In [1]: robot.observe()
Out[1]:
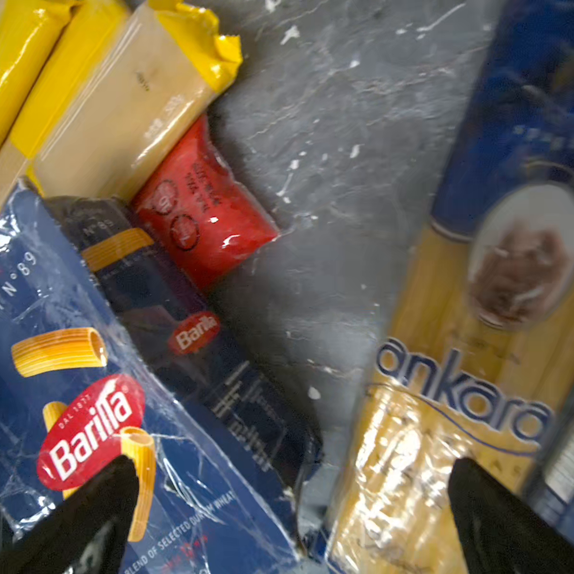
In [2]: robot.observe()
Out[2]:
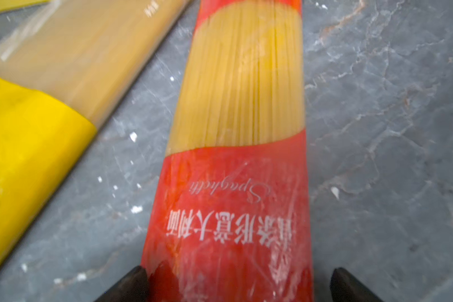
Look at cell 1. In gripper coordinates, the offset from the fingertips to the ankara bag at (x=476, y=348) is 7.7 cm to the right, 0.6 cm up and 4.7 cm forward.
